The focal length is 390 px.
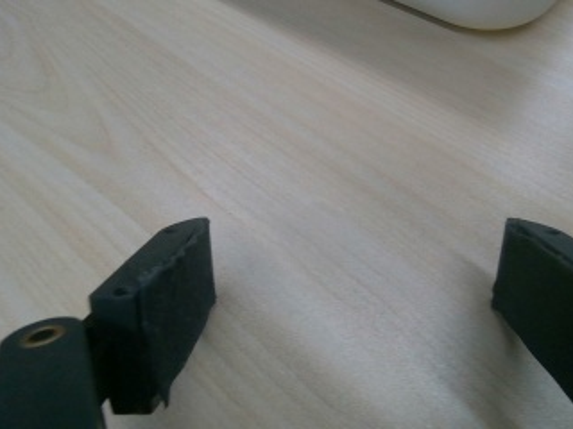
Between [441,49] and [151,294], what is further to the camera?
[441,49]

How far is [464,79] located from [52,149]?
0.152 m

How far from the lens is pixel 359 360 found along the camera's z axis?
94 millimetres

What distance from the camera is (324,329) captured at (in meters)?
0.099

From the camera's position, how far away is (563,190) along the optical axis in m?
0.115

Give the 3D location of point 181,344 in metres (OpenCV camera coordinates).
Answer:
(-0.019, 0.024, 0.074)

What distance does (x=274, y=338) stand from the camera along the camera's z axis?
0.324ft

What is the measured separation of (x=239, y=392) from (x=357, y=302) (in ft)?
0.119

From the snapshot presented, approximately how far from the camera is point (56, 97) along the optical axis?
0.154 m

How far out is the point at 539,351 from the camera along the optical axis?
70 millimetres

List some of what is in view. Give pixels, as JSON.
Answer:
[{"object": "white tub", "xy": [478, 13]}]

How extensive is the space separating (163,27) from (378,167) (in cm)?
11.7

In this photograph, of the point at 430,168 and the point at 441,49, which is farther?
the point at 441,49

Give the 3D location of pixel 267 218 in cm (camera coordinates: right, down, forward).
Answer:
(-0.5, 0.1, 11.8)

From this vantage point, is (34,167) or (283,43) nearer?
(34,167)

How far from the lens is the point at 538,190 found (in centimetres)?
11.6

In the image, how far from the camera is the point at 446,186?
0.119 m

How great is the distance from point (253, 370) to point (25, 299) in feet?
0.216
